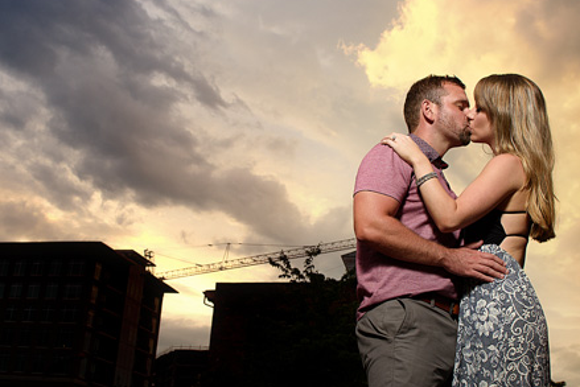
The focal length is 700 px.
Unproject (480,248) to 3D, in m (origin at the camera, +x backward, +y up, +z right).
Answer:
(-2.96, -0.24, 0.80)

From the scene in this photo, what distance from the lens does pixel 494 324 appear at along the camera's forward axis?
265 centimetres

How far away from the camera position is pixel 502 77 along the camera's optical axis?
10.6 ft

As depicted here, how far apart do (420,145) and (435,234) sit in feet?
1.42

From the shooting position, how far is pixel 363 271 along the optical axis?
2959mm

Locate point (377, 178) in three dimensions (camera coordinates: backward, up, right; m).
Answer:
(-2.96, 0.06, 0.37)

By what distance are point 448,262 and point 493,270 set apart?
7.1 inches

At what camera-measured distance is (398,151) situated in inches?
117

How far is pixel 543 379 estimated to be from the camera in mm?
2725

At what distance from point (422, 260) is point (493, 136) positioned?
794 millimetres

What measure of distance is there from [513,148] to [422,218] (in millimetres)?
515

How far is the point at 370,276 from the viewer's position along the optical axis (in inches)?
114

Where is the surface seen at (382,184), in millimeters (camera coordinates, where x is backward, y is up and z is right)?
(-2940, 37, 390)

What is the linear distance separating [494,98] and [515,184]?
1.53ft

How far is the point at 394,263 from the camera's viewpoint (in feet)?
9.37

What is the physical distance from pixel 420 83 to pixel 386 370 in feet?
4.86

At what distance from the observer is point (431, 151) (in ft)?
10.5

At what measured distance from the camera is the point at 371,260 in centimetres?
296
